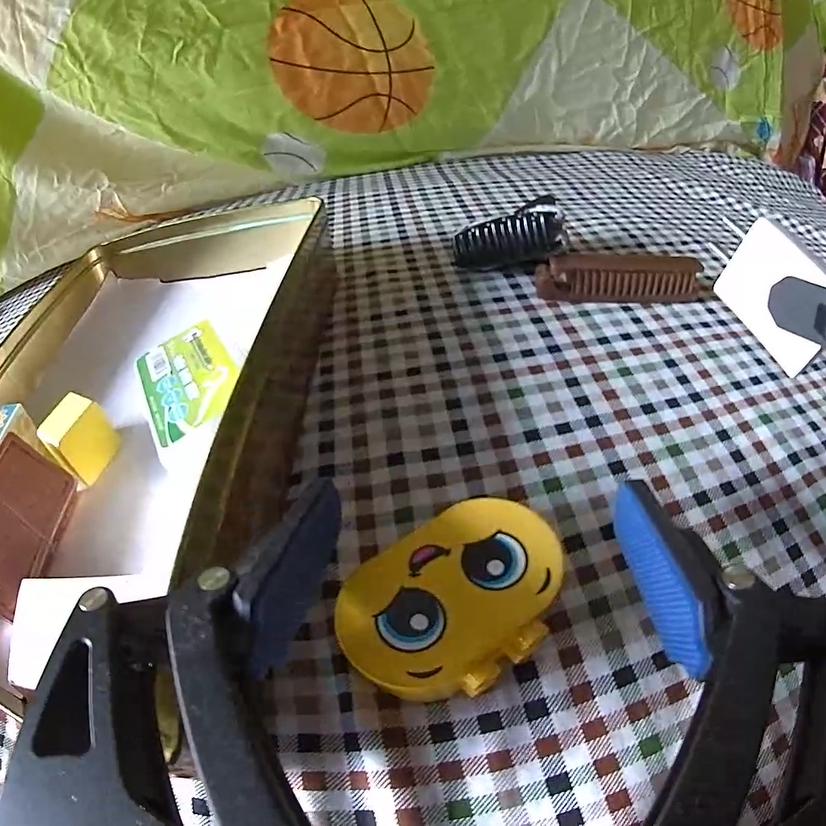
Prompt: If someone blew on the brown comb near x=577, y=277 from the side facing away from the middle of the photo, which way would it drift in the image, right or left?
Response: Left

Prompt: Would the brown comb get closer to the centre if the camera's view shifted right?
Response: Yes

